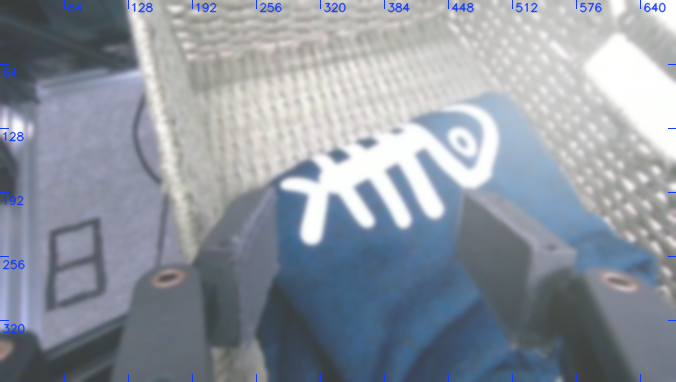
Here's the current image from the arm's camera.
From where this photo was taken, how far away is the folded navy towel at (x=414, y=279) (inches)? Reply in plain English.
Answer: About 7.2 inches.
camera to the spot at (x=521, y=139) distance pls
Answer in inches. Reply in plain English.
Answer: Roughly 9.1 inches.
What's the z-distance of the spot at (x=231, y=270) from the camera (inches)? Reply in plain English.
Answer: It's 2.8 inches away.
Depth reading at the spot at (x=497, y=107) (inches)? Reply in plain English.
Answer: I'd say 9.5 inches.
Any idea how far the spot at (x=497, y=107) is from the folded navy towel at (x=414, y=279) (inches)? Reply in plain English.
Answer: Close to 5.5 inches.
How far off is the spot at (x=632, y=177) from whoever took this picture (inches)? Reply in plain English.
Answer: It's about 8.8 inches away.
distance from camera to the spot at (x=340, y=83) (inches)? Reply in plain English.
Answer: The spot at (x=340, y=83) sits about 11.8 inches away.
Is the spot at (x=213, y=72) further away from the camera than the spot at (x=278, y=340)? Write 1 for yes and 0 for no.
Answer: 1
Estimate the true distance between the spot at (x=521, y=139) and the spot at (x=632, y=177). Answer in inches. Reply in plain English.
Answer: roughly 2.9 inches
